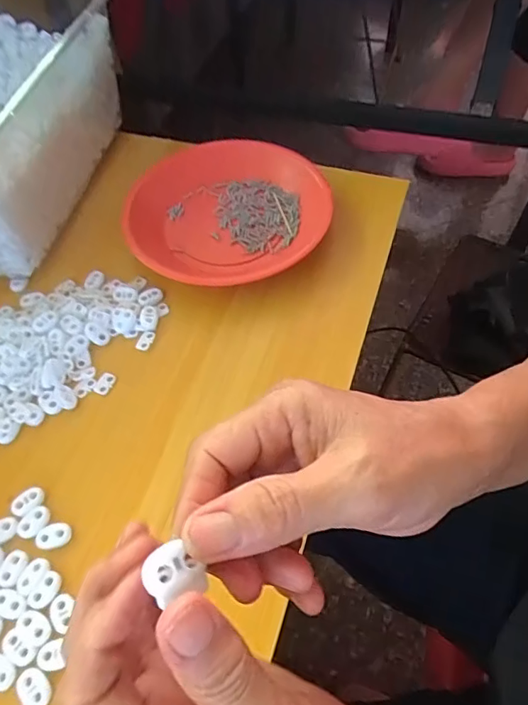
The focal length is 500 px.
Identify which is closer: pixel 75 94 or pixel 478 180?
pixel 75 94

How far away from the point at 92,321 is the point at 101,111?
0.836 ft

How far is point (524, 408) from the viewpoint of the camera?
8.89 inches

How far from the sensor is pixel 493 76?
1103 millimetres

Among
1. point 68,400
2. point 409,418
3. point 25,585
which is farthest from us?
point 68,400

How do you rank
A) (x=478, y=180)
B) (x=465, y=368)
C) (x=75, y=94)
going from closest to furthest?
1. (x=75, y=94)
2. (x=465, y=368)
3. (x=478, y=180)

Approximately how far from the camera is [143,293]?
44.4cm

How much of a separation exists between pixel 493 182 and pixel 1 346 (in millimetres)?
1274

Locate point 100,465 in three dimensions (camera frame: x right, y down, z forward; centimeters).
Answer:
(-12.2, 8.4, 37.2)

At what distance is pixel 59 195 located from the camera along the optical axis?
18.72 inches

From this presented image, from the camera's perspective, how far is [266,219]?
0.491m

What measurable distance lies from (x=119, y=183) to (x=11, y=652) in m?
0.492

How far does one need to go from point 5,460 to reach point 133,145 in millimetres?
391

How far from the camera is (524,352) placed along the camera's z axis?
0.613m

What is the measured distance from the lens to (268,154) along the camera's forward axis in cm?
52.1

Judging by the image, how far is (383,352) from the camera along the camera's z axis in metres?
1.006

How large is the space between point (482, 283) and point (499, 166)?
73.6 centimetres

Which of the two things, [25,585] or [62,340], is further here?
[62,340]

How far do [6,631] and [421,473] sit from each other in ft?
0.903

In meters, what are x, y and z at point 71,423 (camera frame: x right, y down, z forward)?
(-0.148, 0.054, 0.383)

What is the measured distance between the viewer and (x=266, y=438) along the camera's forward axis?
195mm

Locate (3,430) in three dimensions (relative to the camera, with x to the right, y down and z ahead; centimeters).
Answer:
(-19.5, 5.8, 37.4)

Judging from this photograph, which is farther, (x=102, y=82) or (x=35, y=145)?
(x=102, y=82)
